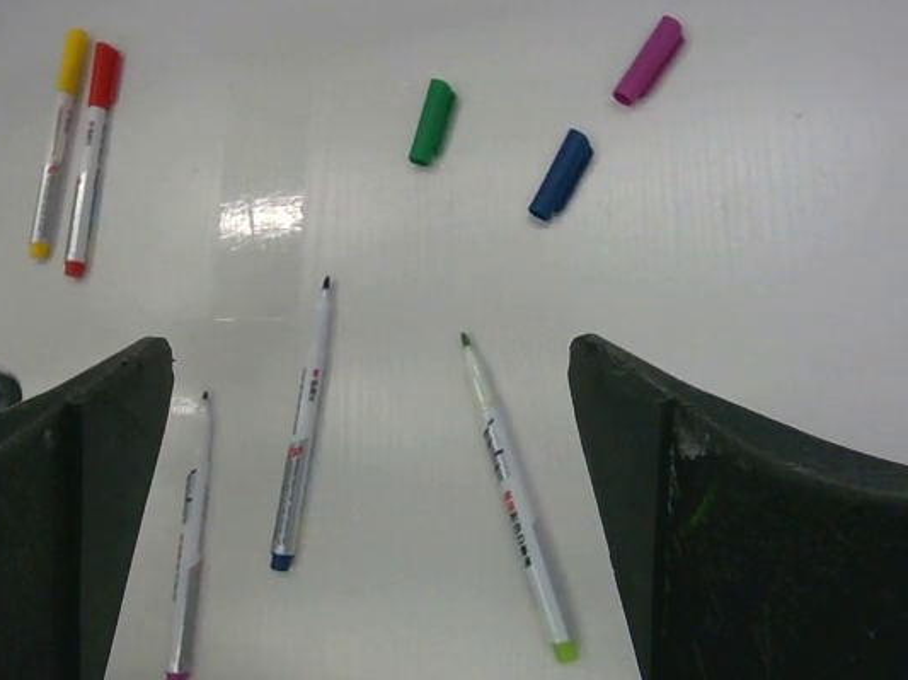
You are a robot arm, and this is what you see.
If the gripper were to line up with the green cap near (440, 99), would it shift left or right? Right, as far as I can tell.
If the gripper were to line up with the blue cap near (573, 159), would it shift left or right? Right, as far as I can tell.
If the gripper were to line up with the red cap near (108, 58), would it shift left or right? Left, as far as I can tell.
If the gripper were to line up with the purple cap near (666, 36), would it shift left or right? Right, as far as I can tell.
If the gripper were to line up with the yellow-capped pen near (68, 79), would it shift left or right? Left, as far as I can tell.
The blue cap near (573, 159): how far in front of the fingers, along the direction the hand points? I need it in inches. 5.8 inches along the approach axis.
